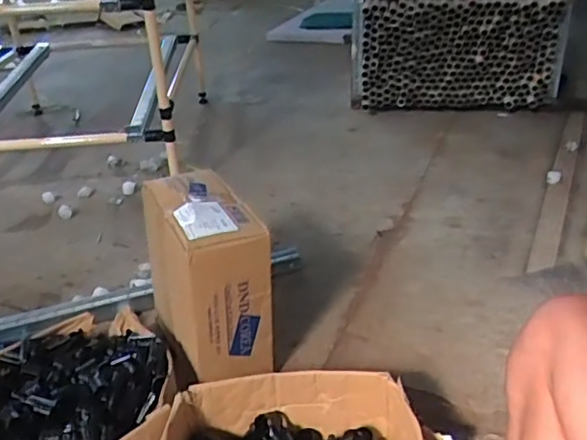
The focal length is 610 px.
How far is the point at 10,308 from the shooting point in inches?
50.63

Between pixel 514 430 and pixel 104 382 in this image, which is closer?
pixel 514 430

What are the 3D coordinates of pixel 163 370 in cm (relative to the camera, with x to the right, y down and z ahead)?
(-20.4, 23.6, 95.2)

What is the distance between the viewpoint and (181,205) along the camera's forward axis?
975 mm

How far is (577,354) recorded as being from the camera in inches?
21.68

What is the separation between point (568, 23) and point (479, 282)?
125.7 centimetres

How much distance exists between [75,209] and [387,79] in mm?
1171

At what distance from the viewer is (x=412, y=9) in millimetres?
2096

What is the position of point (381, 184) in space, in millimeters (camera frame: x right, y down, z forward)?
(254, -102, 1747)

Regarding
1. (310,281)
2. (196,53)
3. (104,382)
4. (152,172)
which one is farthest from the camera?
(196,53)

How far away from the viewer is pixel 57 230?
62.55 inches

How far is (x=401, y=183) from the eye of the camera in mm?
1740

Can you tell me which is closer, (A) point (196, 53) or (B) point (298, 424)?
(B) point (298, 424)

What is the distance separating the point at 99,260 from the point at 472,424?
2.943 feet

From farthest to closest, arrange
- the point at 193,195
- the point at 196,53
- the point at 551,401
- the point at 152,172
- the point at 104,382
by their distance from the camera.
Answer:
the point at 196,53 → the point at 152,172 → the point at 193,195 → the point at 104,382 → the point at 551,401

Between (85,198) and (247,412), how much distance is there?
996 mm

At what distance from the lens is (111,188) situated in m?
1.727

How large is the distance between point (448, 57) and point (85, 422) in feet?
5.797

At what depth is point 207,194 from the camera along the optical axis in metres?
1.019

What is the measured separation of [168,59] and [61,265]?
109.8cm

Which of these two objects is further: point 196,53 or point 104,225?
point 196,53

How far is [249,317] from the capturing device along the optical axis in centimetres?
98.3

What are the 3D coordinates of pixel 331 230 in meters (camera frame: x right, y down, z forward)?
(0.095, 0.027, 1.506)
